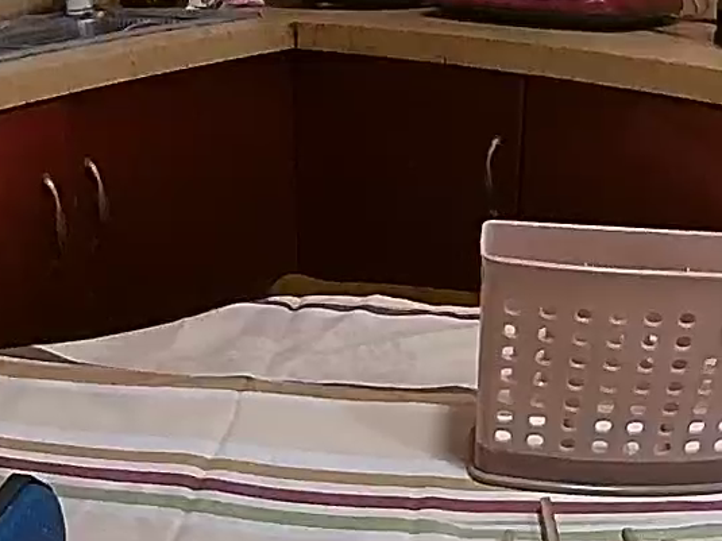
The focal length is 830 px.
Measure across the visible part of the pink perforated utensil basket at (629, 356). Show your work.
Actual size ≈ 15.4 cm
Edges: (629, 489), (642, 229)
Size in the image = √((642 − 629)² + (489 − 229)²) = 260 px
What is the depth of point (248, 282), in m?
1.149
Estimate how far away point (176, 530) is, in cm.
43.2
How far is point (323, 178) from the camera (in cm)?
117.4
